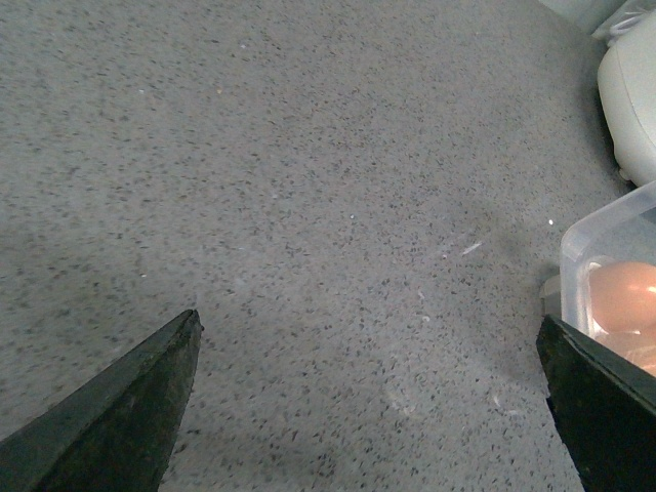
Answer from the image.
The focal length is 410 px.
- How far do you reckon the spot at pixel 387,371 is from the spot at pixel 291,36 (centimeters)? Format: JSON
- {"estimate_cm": 23.3}
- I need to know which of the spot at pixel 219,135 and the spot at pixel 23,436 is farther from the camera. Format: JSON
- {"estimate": "spot at pixel 219,135"}
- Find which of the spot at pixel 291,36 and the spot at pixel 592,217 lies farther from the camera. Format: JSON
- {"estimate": "spot at pixel 291,36"}
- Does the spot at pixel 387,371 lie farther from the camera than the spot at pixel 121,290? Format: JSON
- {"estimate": true}
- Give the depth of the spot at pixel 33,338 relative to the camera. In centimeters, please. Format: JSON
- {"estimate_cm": 15.6}
